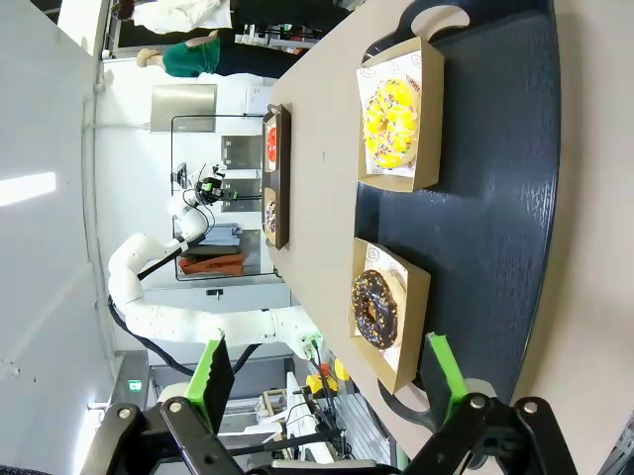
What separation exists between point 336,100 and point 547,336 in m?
0.479

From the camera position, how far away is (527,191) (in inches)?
8.84

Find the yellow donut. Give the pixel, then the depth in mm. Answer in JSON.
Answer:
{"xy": [389, 122], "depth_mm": 334}

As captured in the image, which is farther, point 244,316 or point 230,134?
point 230,134

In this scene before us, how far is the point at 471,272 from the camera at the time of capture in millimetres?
288

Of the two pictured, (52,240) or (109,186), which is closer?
(52,240)

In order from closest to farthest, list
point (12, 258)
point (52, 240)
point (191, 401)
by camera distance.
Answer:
point (191, 401)
point (12, 258)
point (52, 240)

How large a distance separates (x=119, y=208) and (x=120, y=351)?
1.947m

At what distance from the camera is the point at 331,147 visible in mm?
598

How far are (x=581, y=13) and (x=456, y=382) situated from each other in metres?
0.237

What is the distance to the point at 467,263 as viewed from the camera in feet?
0.958

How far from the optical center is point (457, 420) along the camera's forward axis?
3.19 inches

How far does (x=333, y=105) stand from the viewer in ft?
1.882

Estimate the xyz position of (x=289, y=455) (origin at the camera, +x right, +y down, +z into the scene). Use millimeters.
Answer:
(-143, 942, 1422)

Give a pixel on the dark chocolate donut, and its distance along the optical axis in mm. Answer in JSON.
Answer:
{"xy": [375, 306], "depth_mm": 384}

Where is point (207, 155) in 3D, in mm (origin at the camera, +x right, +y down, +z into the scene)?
(-1382, -1090, 4118)

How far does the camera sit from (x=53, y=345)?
249.5 centimetres

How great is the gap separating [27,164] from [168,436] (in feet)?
10.512

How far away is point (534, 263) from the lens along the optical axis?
0.729 ft
